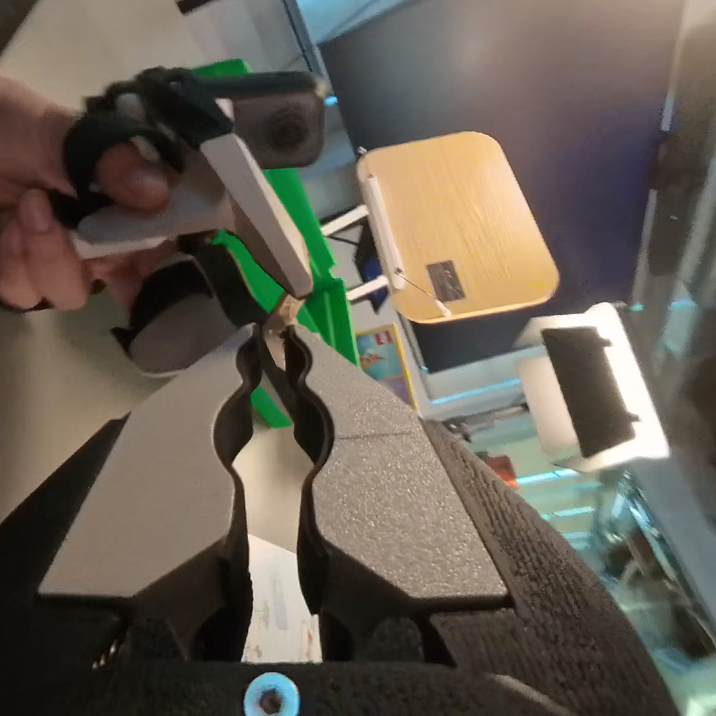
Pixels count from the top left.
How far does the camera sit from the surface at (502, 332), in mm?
Approximately 2598 mm

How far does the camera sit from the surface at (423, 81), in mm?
Approximately 1543 mm

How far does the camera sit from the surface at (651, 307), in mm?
Approximately 4329 mm

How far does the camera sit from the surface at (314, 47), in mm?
Approximately 2736 mm

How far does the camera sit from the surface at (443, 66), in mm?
Approximately 1525 mm

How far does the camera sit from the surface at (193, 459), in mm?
Approximately 82 mm

